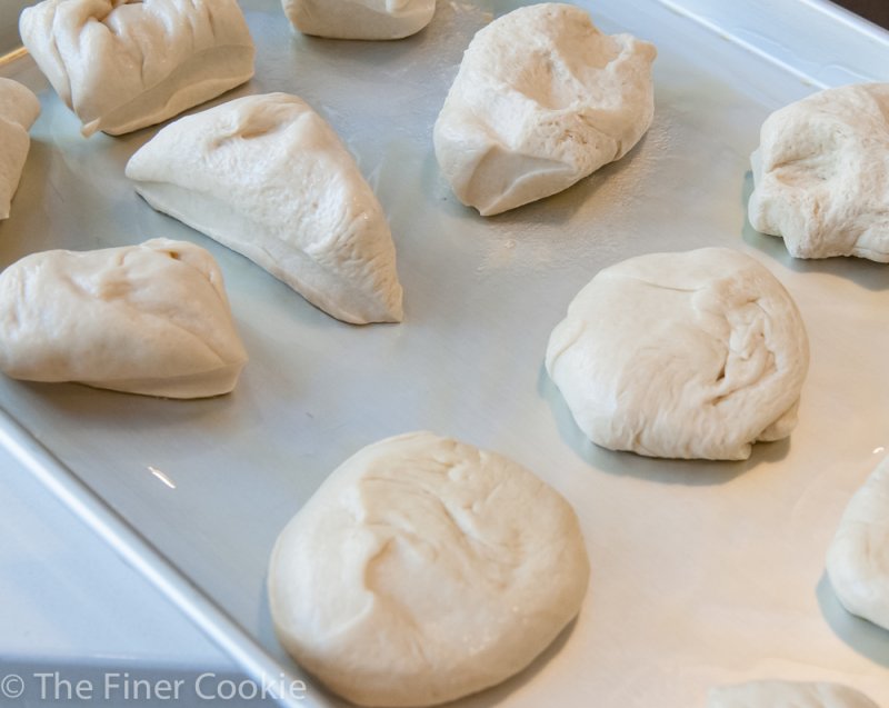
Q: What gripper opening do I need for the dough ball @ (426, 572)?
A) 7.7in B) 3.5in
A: B)
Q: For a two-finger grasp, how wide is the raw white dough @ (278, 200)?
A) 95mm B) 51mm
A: B)
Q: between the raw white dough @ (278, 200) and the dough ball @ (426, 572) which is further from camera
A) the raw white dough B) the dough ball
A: A)
